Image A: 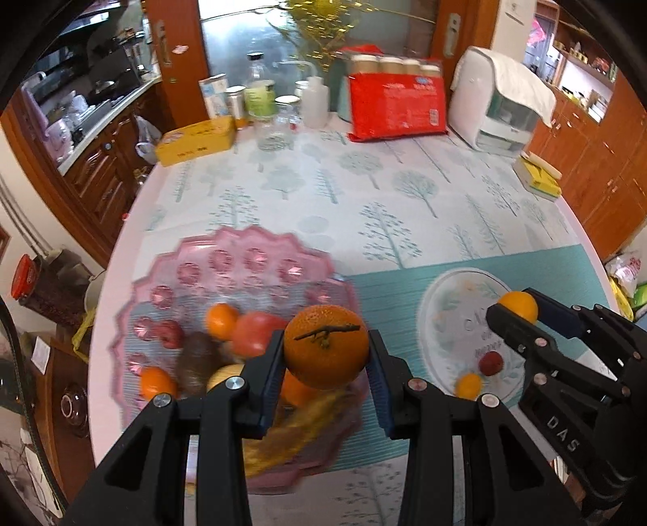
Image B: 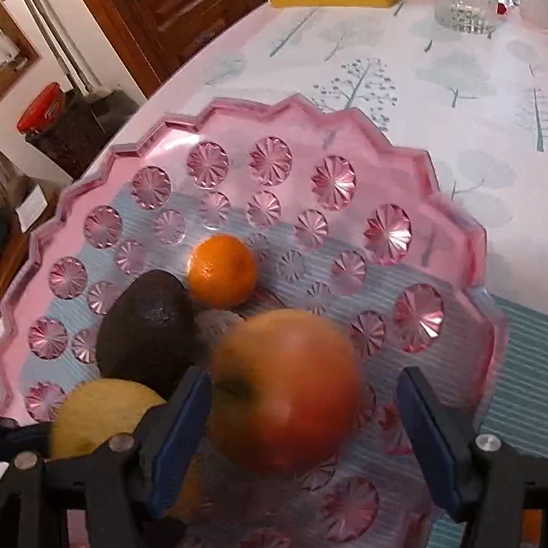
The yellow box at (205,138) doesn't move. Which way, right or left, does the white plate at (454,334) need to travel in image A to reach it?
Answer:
left
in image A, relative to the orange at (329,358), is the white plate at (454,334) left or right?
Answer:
right
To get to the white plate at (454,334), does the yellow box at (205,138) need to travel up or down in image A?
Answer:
down
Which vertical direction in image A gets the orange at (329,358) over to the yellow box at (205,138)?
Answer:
up
